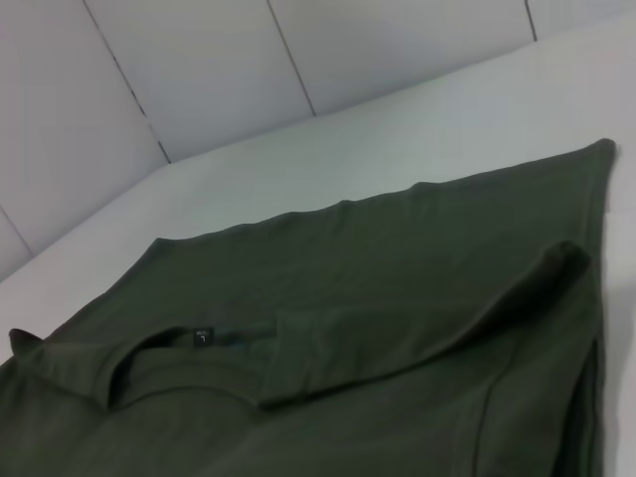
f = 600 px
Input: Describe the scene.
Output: A dark green garment, apparently a shirt, lies spread out on a white surface, with part of it folded over and a small dark tag showing near the neckline. Behind it is a pale surface divided into panels by thin dark lines. The view is tilted and slightly blurry.
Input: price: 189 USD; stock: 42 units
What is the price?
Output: The price is 189 USD.
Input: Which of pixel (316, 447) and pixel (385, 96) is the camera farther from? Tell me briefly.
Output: The more distant is pixel (385, 96).
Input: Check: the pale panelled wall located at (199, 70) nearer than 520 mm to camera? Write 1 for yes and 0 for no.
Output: 0
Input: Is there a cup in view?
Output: No, there is no cup in view.
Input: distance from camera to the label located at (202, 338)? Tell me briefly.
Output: Approximately 482 mm.
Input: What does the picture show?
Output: It shows a dark green piece of clothing lying partly folded on a white surface.
